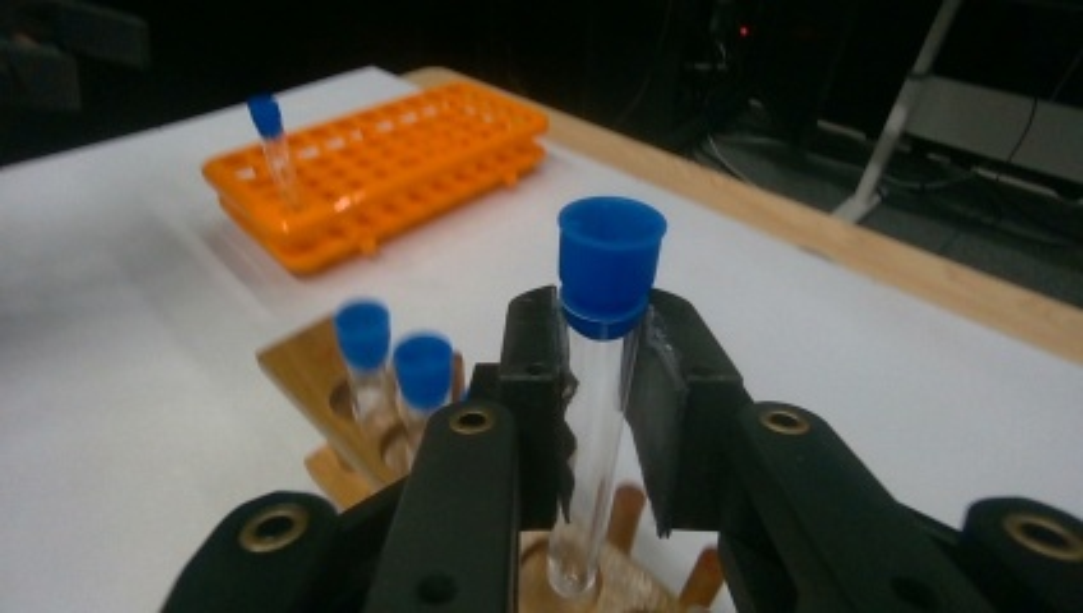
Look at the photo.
Query: Which is it for the orange rack at <397, 162> to reach the blue cap at <611, 226>: farther from the camera, or closer to it?
A. closer
B. farther
Result: A
Query: Which side of the image would the orange rack at <397, 162> move toward on its way to the blue cap at <611, 226>, the left or the right?
A. left
B. right
Result: B
Query: At a 3 centimeters opening, is the blue cap at <611, 226> too wide for the gripper fingers?
A. No
B. Yes
Result: A
